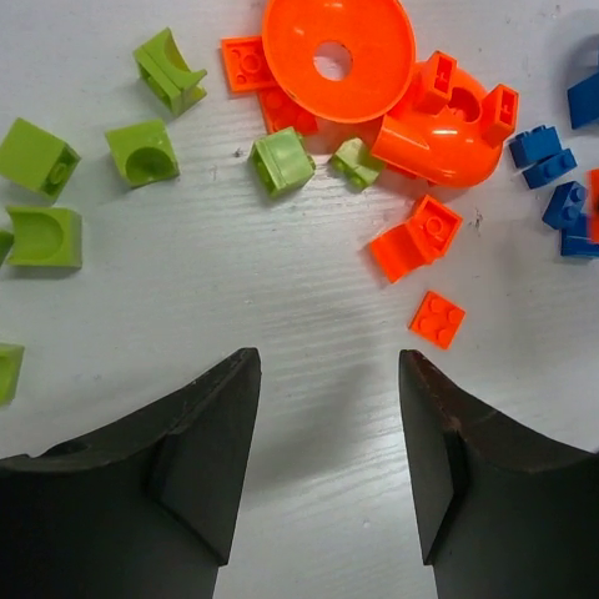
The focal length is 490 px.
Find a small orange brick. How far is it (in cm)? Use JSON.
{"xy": [436, 323], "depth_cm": 17.5}
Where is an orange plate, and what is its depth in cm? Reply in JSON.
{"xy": [374, 31], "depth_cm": 15.4}
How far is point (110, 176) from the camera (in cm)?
14.7
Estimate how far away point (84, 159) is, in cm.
14.5
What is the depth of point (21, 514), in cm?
4.8
